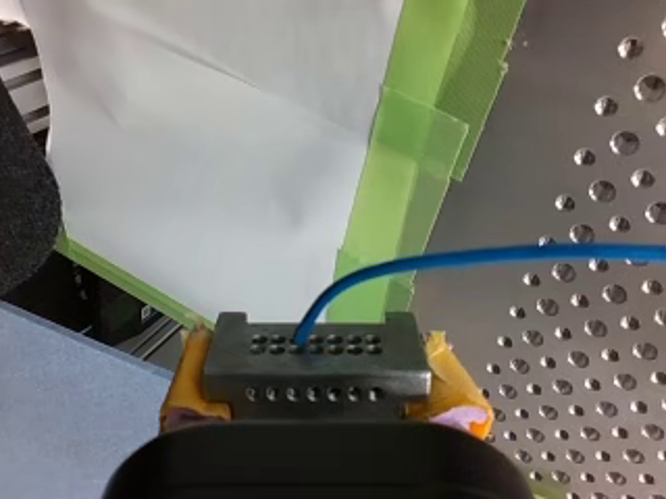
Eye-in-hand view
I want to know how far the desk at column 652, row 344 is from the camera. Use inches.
roughly 10.0 in
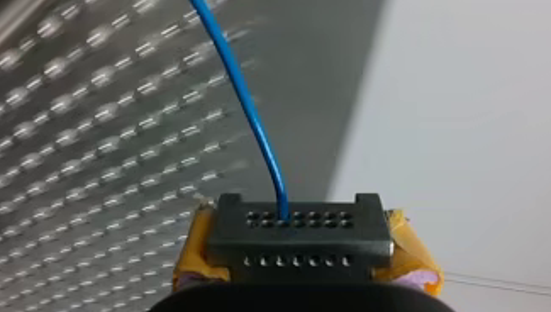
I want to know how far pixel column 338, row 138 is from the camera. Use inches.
roughly 9.5 in
